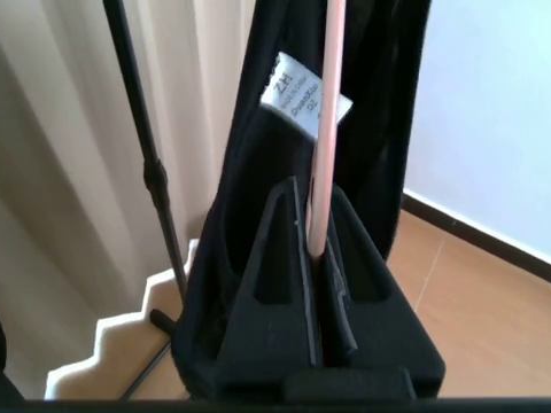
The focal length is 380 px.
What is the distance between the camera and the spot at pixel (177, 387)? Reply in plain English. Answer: The camera sees the spot at pixel (177, 387) at a depth of 1092 millimetres.
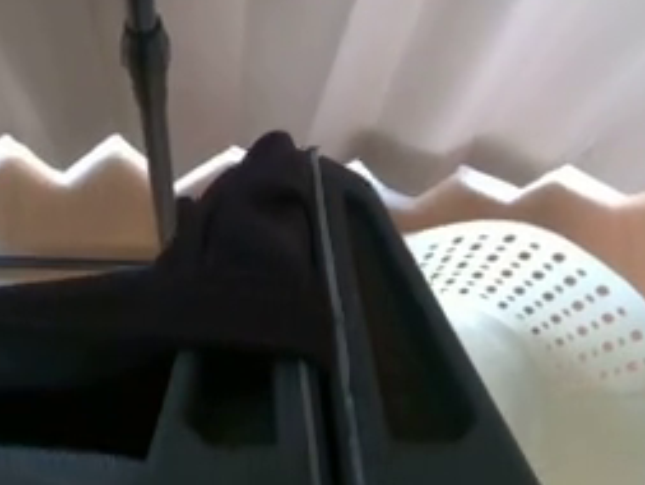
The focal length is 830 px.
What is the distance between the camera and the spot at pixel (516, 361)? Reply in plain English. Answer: The camera sees the spot at pixel (516, 361) at a depth of 1300 millimetres.
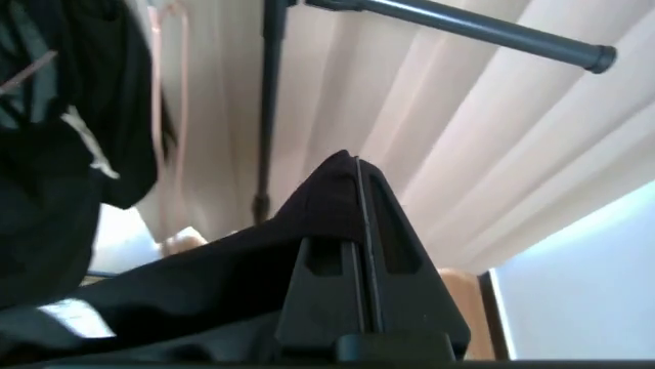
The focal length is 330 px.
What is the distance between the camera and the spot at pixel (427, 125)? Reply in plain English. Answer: The camera sees the spot at pixel (427, 125) at a depth of 697 millimetres.
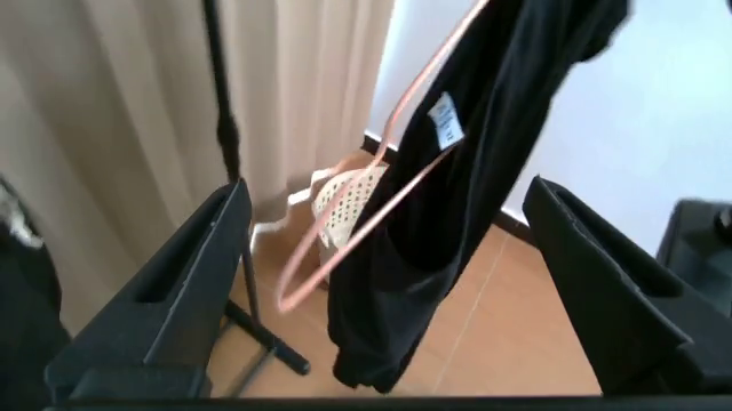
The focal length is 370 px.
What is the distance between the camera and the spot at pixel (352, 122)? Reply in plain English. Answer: The camera sees the spot at pixel (352, 122) at a depth of 1572 millimetres.
